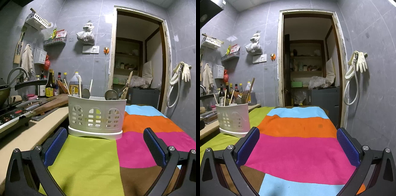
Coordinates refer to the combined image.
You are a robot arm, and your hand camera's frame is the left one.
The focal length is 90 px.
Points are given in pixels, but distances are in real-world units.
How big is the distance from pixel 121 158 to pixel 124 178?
6.3 centimetres

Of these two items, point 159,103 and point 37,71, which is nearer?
point 37,71

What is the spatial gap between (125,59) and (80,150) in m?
2.29

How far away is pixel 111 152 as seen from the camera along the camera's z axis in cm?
20.9

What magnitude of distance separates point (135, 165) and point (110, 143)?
0.10 metres

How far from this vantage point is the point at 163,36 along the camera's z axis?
0.81 m

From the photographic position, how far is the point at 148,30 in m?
1.40

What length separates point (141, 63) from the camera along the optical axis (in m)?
1.96

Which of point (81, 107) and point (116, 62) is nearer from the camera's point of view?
point (81, 107)

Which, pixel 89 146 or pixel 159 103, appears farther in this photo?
pixel 159 103

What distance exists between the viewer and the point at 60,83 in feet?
2.49

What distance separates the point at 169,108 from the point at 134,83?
69.0 centimetres

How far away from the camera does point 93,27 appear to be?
2.517 ft

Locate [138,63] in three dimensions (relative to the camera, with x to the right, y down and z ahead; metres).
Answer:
(0.993, -0.879, 2.038)

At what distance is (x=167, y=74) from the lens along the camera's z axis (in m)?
0.87

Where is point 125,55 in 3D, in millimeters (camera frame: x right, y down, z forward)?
(675, -1066, 2063)

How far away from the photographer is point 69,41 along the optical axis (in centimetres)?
87.0
